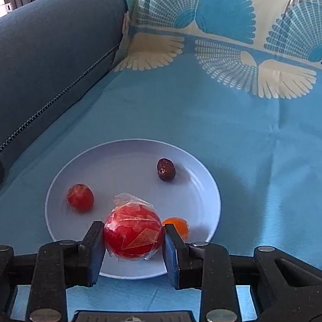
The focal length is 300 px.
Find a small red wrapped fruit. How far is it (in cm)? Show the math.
Location: (80, 197)
Edge pixels: (70, 187), (92, 209)
Apparent size = sqrt((92 - 70)^2 + (209 - 187)^2) = 31 px
Physical size ≈ 3.5 cm
Depth = focal length * physical size / apparent size = 300 * 3.5 / 31 = 33.9 cm
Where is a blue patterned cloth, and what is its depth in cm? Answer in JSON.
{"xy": [276, 140], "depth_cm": 42.0}
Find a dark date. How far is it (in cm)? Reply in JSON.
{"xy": [166, 169], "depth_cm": 36.6}
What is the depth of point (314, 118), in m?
0.451
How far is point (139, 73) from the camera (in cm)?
58.1
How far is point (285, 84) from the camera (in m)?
0.525
